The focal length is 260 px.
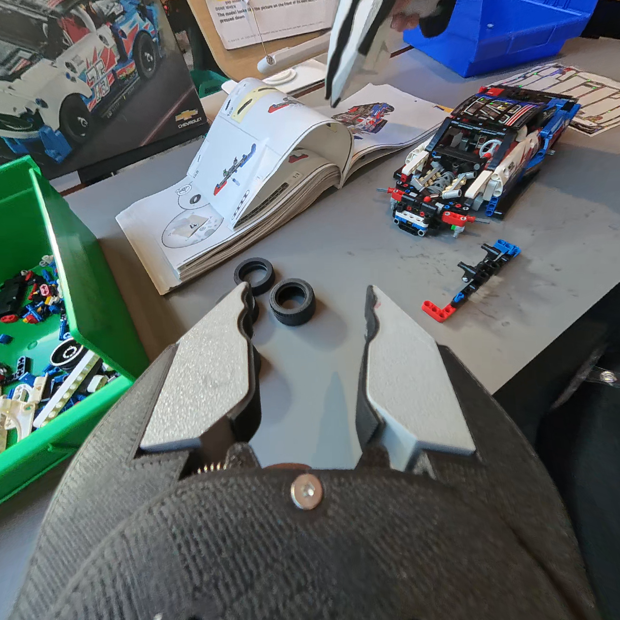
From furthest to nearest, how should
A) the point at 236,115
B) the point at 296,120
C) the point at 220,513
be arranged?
the point at 236,115
the point at 296,120
the point at 220,513

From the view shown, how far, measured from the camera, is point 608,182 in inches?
12.12

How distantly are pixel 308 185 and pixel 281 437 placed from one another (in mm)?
282

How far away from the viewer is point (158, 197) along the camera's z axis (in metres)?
0.374

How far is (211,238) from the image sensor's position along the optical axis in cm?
29.6

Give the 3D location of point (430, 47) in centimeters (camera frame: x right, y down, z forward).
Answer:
(25.1, -54.5, 54.0)

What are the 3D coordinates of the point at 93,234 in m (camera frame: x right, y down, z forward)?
(-0.302, -0.106, 0.363)

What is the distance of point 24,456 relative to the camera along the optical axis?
0.171 metres

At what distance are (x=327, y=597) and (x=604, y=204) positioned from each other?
1.447 feet

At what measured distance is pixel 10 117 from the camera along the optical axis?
38.9cm

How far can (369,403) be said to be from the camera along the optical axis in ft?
0.233

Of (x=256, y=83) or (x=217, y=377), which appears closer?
(x=217, y=377)

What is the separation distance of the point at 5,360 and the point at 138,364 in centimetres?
18.0

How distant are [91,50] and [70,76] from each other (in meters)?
0.050

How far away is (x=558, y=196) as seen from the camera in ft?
1.001

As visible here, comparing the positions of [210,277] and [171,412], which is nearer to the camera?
[171,412]

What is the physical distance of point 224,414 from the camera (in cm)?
6.8

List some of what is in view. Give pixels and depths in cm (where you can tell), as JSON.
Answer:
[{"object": "blue bin", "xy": [503, 33]}, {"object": "sticker sheet", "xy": [586, 90], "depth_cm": 41.8}, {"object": "instruction booklet", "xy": [268, 174], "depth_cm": 29.2}, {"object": "black beam sub-assembly", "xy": [476, 282], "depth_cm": 24.4}, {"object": "partly built car", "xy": [480, 158], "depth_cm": 27.5}]
